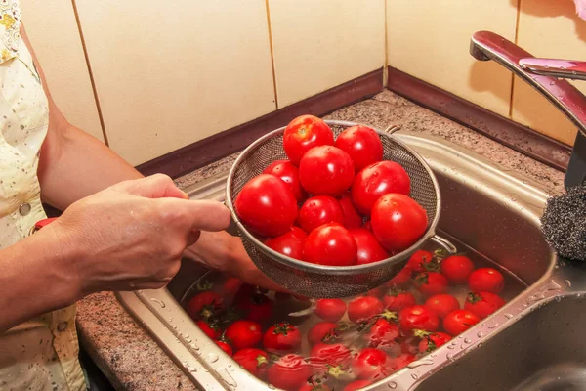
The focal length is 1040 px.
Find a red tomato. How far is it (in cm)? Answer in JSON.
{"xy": [267, 205], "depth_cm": 97.0}
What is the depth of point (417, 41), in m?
1.346
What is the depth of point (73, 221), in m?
0.897
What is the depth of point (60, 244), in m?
0.888
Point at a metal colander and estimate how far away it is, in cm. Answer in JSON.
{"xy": [319, 273], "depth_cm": 95.0}
